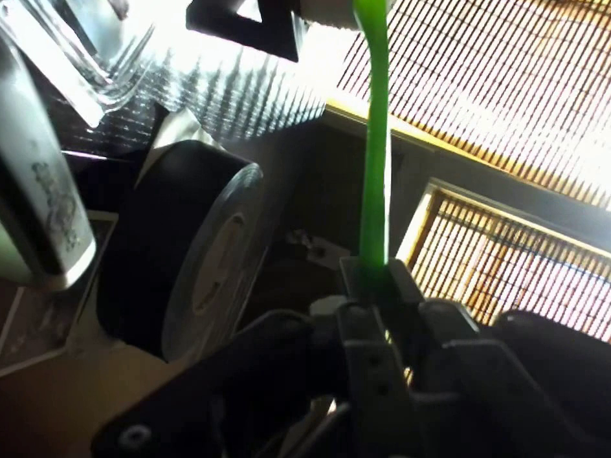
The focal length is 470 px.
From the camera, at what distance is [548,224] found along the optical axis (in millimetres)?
1301

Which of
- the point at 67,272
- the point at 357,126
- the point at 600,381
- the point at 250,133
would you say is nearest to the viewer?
the point at 600,381

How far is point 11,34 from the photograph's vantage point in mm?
145

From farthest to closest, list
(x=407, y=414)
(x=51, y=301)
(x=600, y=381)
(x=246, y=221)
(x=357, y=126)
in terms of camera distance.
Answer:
(x=357, y=126)
(x=246, y=221)
(x=51, y=301)
(x=600, y=381)
(x=407, y=414)

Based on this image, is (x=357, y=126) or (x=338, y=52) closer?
(x=338, y=52)

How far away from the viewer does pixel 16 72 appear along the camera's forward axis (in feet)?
0.273

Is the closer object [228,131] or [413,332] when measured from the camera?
[413,332]

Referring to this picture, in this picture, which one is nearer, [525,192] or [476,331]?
[476,331]

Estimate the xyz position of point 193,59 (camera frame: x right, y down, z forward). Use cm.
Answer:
(-6.7, -10.1, 28.1)

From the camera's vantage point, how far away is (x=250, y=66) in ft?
1.239

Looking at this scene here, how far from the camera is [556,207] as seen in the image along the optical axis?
129.4cm

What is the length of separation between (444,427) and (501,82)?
4.475 feet

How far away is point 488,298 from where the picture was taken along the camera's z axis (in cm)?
134.6

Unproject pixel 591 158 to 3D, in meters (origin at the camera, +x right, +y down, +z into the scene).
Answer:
(0.745, -0.185, 1.271)

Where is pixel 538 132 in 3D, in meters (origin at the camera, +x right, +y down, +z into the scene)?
(0.615, -0.256, 1.283)

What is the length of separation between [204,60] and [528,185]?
1.201 meters

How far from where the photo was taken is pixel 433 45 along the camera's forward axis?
1302 millimetres

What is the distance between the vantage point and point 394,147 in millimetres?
1330

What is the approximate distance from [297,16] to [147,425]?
288 mm

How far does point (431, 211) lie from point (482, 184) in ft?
0.498

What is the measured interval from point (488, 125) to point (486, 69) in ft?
0.481

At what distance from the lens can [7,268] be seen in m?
0.138

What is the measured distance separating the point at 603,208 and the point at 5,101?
1459mm
